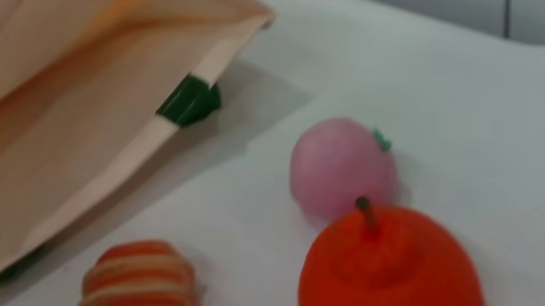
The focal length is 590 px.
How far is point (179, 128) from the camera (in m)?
0.453
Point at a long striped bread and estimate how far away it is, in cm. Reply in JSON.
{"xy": [137, 296], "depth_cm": 30.4}
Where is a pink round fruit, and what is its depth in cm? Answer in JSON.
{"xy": [341, 167], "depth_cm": 32.5}
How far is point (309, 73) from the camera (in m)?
0.478
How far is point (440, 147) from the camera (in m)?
0.390
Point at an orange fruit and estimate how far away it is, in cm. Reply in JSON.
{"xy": [390, 287], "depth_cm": 24.7}
